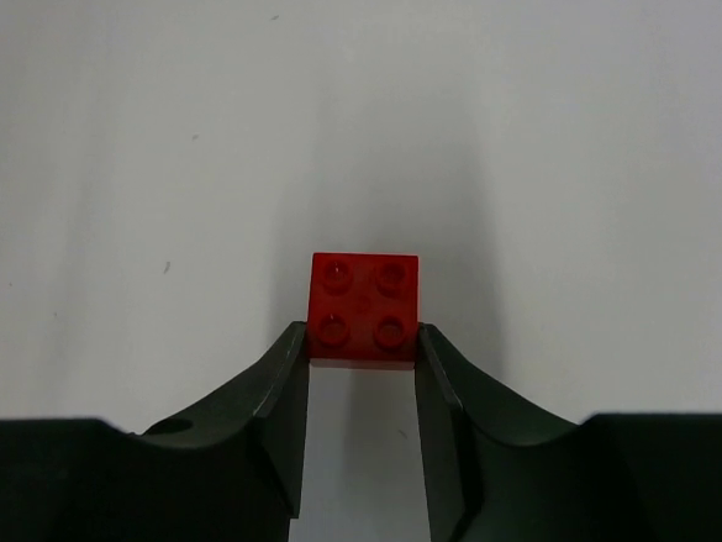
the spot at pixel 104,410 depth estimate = 17.9 centimetres
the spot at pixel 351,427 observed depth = 16.5 centimetres
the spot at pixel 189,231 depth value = 19.6 centimetres
